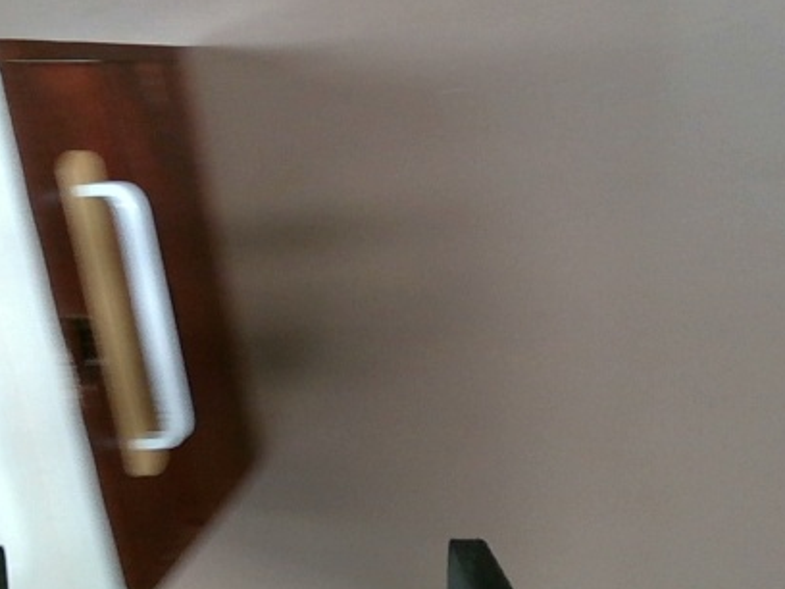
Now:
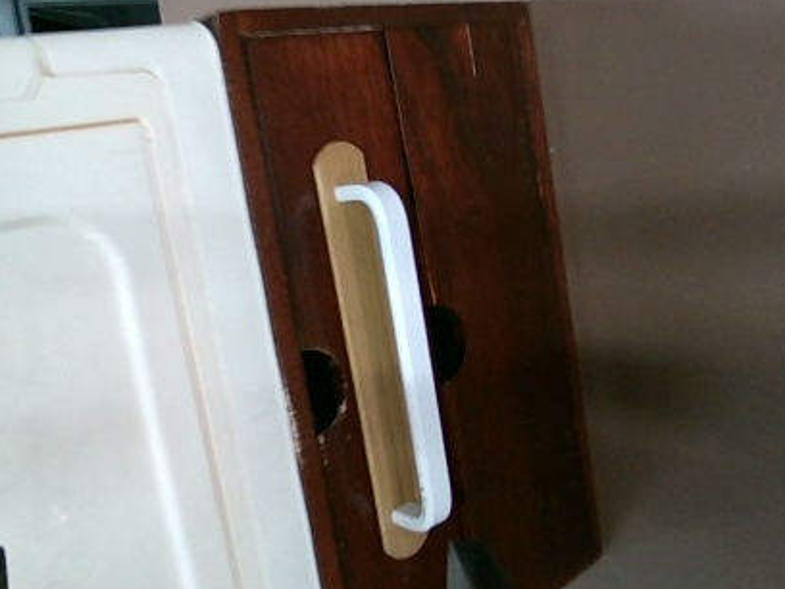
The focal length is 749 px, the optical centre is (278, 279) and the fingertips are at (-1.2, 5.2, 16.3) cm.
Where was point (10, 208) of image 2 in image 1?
out of view
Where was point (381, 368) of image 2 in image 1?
[121, 328]
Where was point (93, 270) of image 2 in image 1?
out of view
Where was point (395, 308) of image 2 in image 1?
[140, 281]
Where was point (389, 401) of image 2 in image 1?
[129, 354]
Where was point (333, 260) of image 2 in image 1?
[74, 243]
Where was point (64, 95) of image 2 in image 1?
out of view
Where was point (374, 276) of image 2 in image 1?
[115, 255]
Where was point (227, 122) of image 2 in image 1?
[10, 132]
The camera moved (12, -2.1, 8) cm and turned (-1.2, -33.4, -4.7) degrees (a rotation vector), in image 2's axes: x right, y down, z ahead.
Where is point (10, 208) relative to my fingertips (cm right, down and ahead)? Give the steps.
In image 1: out of view, so can't triangulate
Depth ≈ 27.3 cm
Right of the camera = (x - centre x) * depth / focal length = (10 - 278) * 27.3 / 749 = -9.8 cm
Down from the camera = (y - centre y) * depth / focal length = (208 - 279) * 27.3 / 749 = -2.6 cm
Offset = (right, down, depth) - fingertips = (-9.8, -2.6, 27.3) - (-1.2, 5.2, 16.3) = (-8.6, -7.8, 11.0) cm
Would closing now pinch that exact spot? no
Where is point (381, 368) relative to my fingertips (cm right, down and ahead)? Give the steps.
In image 1: (121, 328)
Lens distortion: small
With the camera's turn undone = (121, 328) rotated by (1.2, 33.4, 4.7) degrees = (570, 319)
Parallax in x = 570 - 381 = 189 px
Pixels from centre = 570 - 278 = 292 px
Depth = (focal length * move right - pixels from centre * move ahead) / parallax = (749 * 12 - 292 * 8) / 189 = (8988 - 2336) / 189 = 6652 / 189 = 35.2 cm
Right of the camera = (x - centre x) * depth / focal length = (381 - 278) * 35.2 / 749 = 4.8 cm
Down from the camera = (y - centre y) * depth / focal length = (368 - 279) * 35.2 / 749 = 4.2 cm
Offset = (right, down, depth) - fingertips = (4.8, 4.2, 35.2) - (-1.2, 5.2, 16.3) = (6.0, -1.0, 18.9) cm
Would closing now pinch that exact spot? no
